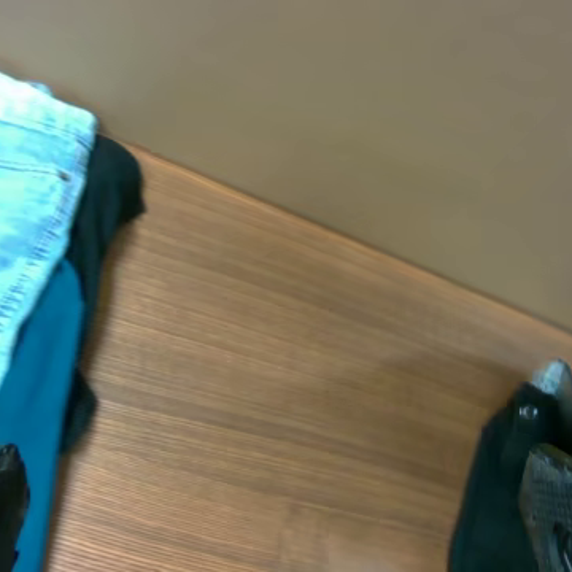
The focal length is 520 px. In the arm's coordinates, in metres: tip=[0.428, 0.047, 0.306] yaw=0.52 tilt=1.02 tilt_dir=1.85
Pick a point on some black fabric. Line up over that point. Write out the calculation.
Black fabric: at (110, 207)
Going straight down, the gripper lands at: (111, 547)
Error right in the image ≈ -0.045 m
Error up in the image ≈ 0.255 m
Image right, in the arm's axes = (cos(yaw), sin(yaw)) = (cos(0.52), sin(0.52)) = (0.868, 0.497)
Image up, in the arm's axes = (-sin(yaw), cos(yaw)) = (-0.497, 0.868)
Move = error right · image right + error up · image up = -0.045 · (0.868, 0.497) + 0.255 · (-0.497, 0.868) = (-0.166, 0.199) m
Target = tip + move = (0.428, 0.047) + (-0.166, 0.199) = (0.262, 0.246) m
Distance to move = √((-0.166)² + 0.199²) = 0.259 m
Lined up before the move (within 0.02 m)? 0.259 ≥ 0.02, so no
